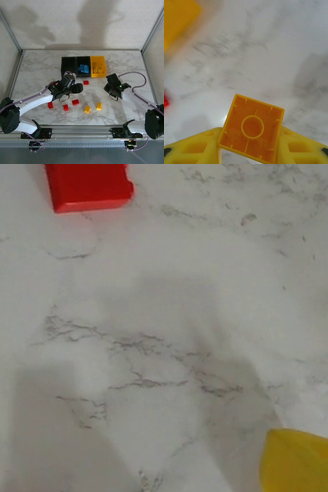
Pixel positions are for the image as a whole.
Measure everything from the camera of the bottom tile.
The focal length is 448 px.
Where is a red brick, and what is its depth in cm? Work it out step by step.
Location: (88, 177)
Edge pixels: (47, 179), (128, 171)
Apparent size = √((128 − 47)² + (179 − 171)²) = 81 px
True size ≈ 4.2 cm
Depth = focal length × true size / apparent size = 448 × 4.2 / 81 = 23.2 cm
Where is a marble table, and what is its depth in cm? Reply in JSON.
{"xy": [292, 234], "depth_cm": 29.7}
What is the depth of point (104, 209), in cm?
23.8
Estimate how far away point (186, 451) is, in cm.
24.3
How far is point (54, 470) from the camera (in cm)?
21.3
